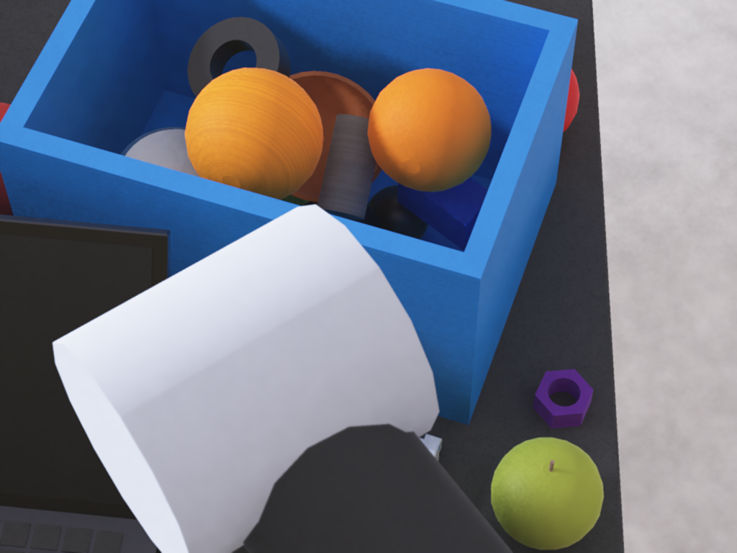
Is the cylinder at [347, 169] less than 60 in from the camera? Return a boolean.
True
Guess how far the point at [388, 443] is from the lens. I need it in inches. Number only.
20.0
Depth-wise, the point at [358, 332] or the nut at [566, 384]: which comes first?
point at [358, 332]
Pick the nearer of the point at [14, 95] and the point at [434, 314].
point at [434, 314]
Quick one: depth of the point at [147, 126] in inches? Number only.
50.4
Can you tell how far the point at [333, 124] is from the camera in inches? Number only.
46.9
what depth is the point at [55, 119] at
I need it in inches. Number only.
43.9
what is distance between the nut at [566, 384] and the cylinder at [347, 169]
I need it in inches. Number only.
7.7
